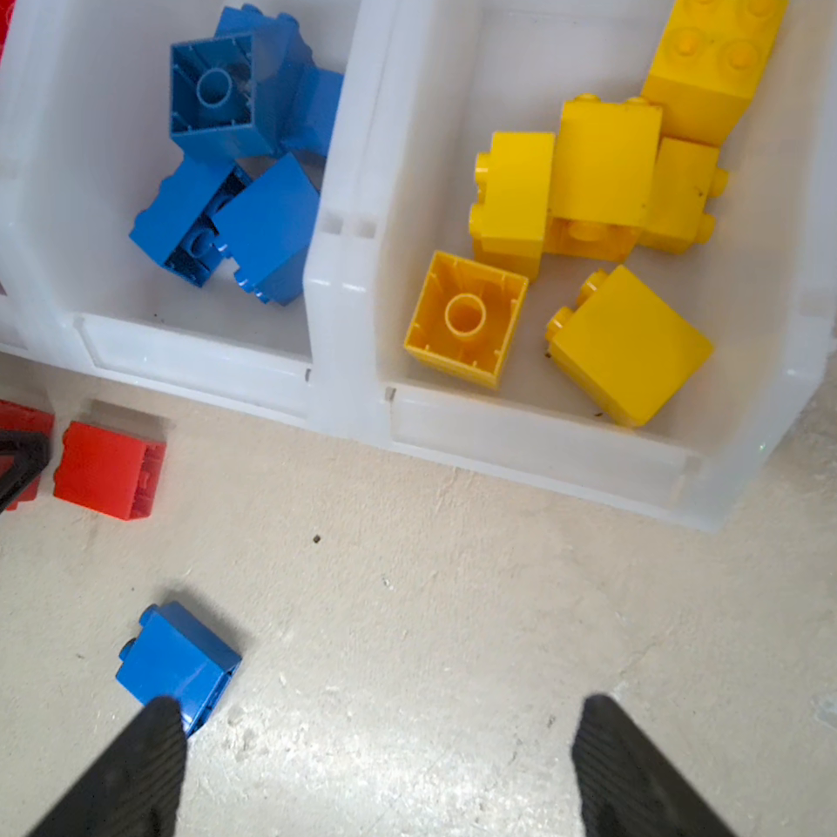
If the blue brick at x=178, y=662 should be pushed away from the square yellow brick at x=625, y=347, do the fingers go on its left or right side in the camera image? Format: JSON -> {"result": "right"}
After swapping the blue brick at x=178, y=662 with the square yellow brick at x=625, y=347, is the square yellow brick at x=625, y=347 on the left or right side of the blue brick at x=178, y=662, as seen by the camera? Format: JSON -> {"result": "left"}
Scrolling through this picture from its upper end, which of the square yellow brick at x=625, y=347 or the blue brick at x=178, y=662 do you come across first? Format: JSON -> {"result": "the square yellow brick"}
